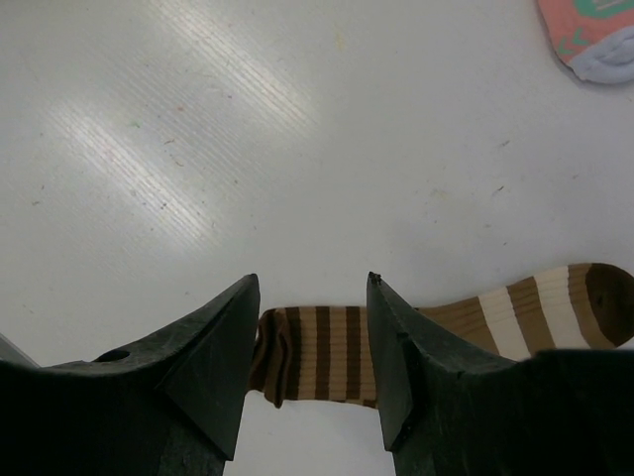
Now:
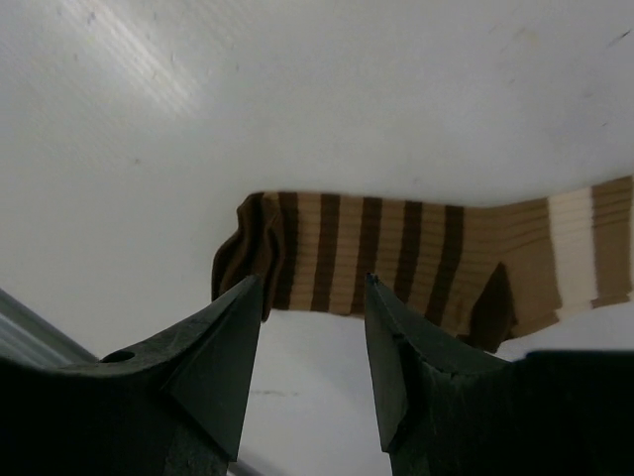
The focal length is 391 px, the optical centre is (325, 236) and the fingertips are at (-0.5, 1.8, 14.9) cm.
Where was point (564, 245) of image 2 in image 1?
[498, 330]
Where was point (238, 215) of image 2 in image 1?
[258, 326]
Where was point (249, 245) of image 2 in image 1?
[266, 347]
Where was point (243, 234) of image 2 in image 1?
[261, 340]
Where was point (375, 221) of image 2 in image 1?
[356, 324]
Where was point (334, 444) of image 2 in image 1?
out of view
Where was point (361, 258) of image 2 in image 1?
[349, 352]
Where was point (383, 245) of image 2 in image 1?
[364, 341]
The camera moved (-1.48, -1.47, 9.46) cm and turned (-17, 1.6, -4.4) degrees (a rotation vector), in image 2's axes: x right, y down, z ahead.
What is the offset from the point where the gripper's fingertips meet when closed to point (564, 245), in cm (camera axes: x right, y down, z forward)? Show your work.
Same point in image 1: (498, 330)
Lens distortion: small
Without the rotation = (498, 330) rotated by (17, -1.6, 4.4) degrees = (477, 224)
Disparity in x = 477 - 564 = -87 px
Pixels from centre = 477 - 325 = 152 px
Depth = (focal length × move right - pixels from centre × move ahead) / disparity = (391 × (-1.48) - 152 × 9.46) / (-87) = (-578.68 - 1437.92) / (-87) = -2016.6 / (-87) = 23.2 cm
Right of the camera ≈ 14.4 cm
Down from the camera ≈ 0.6 cm
From the fingertips = (right, down, depth) - fingertips = (14.4, 0.6, 23.2) - (-0.5, 1.8, 14.9) = (14.9, -1.2, 8.3) cm
Between the fingers? no
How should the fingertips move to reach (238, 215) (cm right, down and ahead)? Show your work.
Same point in image 1: (258, 326)
Lens distortion: small
Without the rotation = (258, 326) rotated by (17, -1.6, 4.4) degrees = (246, 203)
Disparity in y = 203 - 215 = -12 px
Pixels from centre = 203 - 236 = -33 px
Depth = (focal length × move down - pixels from centre × move ahead) / disparity = (391 × (-1.47) - (-33) × 9.46) / (-12) = (-574.77 - (-312.18)) / (-12) = -262.59 / (-12) = 21.9 cm
Right of the camera = (x - centre x) × depth / focal length = (238 - 325) × 21.9 / 391 = -4.9 cm
Down from the camera = (y - centre y) × depth / focal length = (215 - 236) × 21.9 / 391 = -1.2 cm
From the fingertips = (right, down, depth) - fingertips = (-4.9, -1.2, 21.9) - (-0.5, 1.8, 14.9) = (-4.4, -3.0, 7.0) cm
Between the fingers? no
